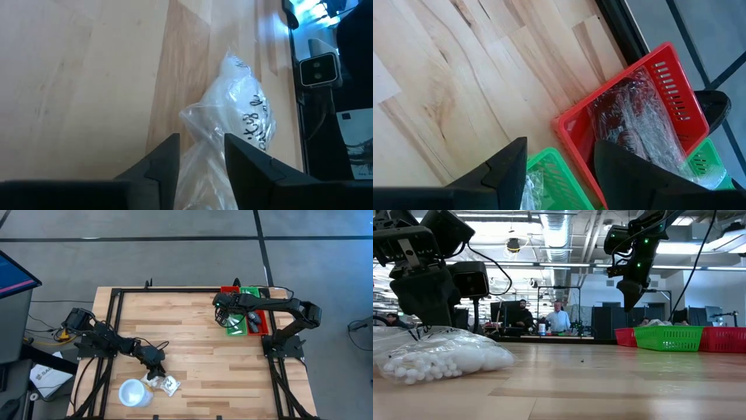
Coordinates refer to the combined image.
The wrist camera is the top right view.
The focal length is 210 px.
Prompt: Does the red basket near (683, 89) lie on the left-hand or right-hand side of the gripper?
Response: Right.

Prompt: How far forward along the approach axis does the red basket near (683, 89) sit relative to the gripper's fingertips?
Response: About 12.4 cm.

